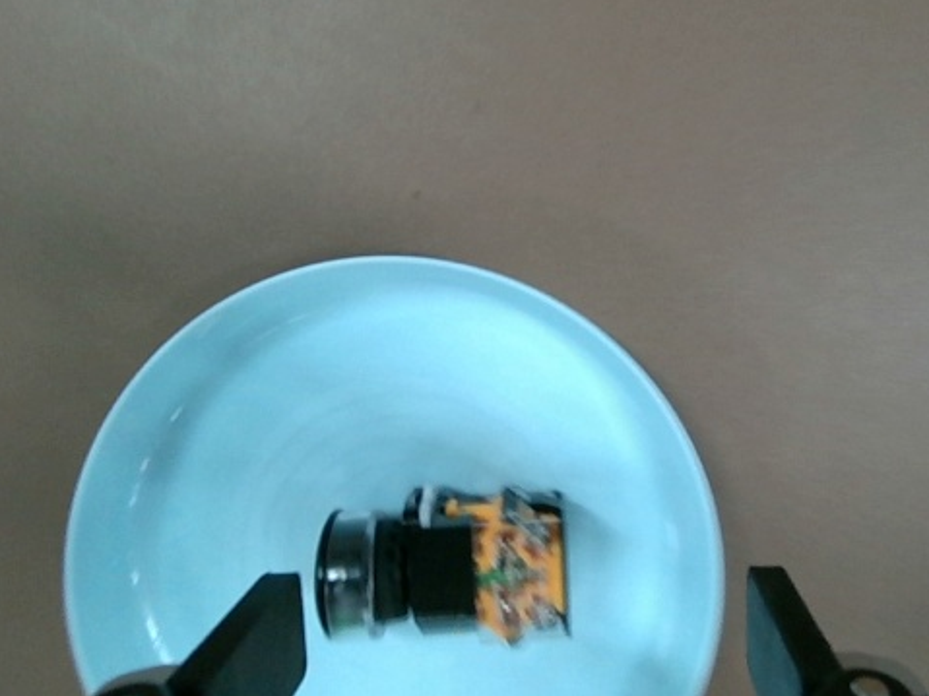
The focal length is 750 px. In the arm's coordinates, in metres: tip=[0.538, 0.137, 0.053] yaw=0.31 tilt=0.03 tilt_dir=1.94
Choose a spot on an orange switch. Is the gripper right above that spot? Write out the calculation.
Orange switch: at (448, 563)
Where the gripper would land: (539, 516)
Error right in the picture ≈ -0.024 m
Error up in the picture ≈ -0.010 m
Picture right, in the arm's axes = (cos(yaw), sin(yaw)) = (cos(0.31), sin(0.31)) = (0.952, 0.305)
Picture up, in the arm's axes = (-sin(yaw), cos(yaw)) = (-0.305, 0.952)
Move = error right × picture right + error up × picture up = -0.024 × (0.952, 0.305) + (-0.010) × (-0.305, 0.952) = (-0.020, -0.017) m
Target = tip + move = (0.538, 0.137) + (-0.020, -0.017) = (0.518, 0.120) m
Distance to move = √((-0.020)² + (-0.017)²) = 0.026 m
Lined up (within 0.02 m)? 0.026 ≥ 0.02, so no
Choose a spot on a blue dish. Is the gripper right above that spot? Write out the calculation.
Blue dish: at (165, 413)
Where the gripper would land: (539, 516)
Error right in the picture ≈ -0.112 m
Error up in the picture ≈ 0.027 m
Picture right, in the arm's axes = (cos(yaw), sin(yaw)) = (cos(0.31), sin(0.31)) = (0.952, 0.305)
Picture up, in the arm's axes = (-sin(yaw), cos(yaw)) = (-0.305, 0.952)
Move = error right × picture right + error up × picture up = -0.112 × (0.952, 0.305) + 0.027 × (-0.305, 0.952) = (-0.115, -0.008) m
Target = tip + move = (0.538, 0.137) + (-0.115, -0.008) = (0.423, 0.129) m
Distance to move = √((-0.115)² + (-0.008)²) = 0.115 m
Lined up (within 0.02 m)? 0.115 ≥ 0.02, so no
